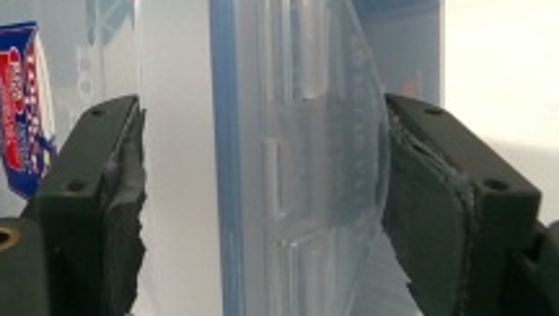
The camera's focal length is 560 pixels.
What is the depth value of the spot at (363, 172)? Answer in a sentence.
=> Relative to the camera, the spot at (363, 172) sits at a depth of 0.114 m.
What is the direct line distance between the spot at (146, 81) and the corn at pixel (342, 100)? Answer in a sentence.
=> I'd need a view that shows the corn, and this one doesn't.
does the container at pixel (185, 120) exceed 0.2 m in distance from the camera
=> Nope.
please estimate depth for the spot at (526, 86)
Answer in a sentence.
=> From where the picture was taken, the spot at (526, 86) is about 0.381 m away.
